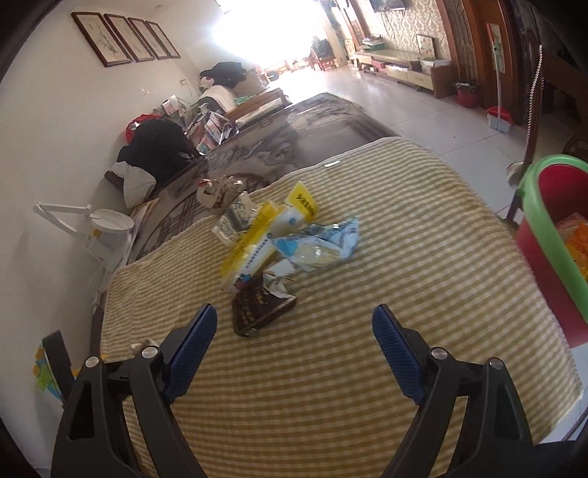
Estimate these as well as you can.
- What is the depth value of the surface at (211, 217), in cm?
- 41.0cm
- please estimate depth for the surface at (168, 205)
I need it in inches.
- 22.5in
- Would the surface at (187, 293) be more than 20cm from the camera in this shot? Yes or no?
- yes
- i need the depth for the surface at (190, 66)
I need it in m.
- 2.240m
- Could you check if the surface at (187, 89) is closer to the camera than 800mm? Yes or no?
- no
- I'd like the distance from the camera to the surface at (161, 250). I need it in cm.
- 43.7cm
